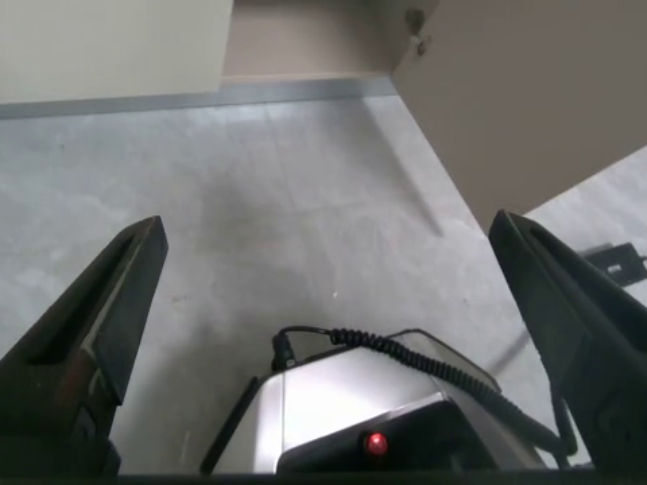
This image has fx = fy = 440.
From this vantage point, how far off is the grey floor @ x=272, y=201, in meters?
0.916m
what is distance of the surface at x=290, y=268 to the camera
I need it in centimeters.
87.4cm
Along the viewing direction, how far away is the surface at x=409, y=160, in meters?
1.069m
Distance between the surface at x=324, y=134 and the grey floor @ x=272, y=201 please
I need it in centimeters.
21.9cm
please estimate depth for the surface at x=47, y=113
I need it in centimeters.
80.2cm
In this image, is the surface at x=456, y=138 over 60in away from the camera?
no
